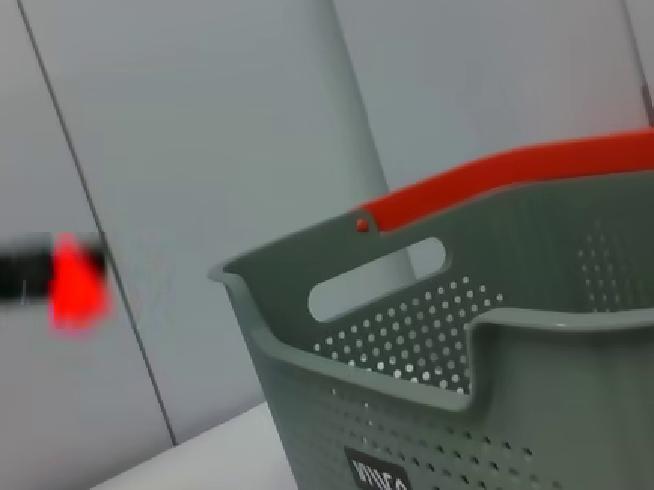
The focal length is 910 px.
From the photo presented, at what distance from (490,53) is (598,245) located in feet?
0.59

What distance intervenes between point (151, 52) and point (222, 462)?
384 mm

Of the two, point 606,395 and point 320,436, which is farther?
point 320,436

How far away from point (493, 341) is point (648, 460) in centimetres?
5.6

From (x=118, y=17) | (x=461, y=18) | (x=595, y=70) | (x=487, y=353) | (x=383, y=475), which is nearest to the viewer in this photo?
(x=487, y=353)

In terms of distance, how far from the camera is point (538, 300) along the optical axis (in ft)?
2.13

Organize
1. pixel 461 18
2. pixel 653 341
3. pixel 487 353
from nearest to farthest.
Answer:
pixel 653 341, pixel 487 353, pixel 461 18

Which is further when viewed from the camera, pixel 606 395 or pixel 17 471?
pixel 17 471

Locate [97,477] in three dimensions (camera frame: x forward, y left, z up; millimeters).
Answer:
(859, 216, -217)

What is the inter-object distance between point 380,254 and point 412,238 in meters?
0.03

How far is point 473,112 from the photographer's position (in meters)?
0.75

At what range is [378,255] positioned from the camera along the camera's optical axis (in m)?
0.62

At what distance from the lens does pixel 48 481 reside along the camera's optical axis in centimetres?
84.0

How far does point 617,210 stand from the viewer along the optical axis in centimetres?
58.5

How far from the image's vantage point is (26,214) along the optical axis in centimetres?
81.6

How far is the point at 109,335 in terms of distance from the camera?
856 millimetres

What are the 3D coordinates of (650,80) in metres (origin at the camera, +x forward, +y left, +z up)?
(0.568, -0.196, 0.101)

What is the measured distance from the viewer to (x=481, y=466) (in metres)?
0.34

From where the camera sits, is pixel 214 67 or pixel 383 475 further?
pixel 214 67

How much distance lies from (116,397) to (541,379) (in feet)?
2.10

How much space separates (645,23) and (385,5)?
30.7 centimetres

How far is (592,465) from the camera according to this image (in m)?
0.29

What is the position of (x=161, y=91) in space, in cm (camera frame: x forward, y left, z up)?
(86.3, 15.8, 14.7)
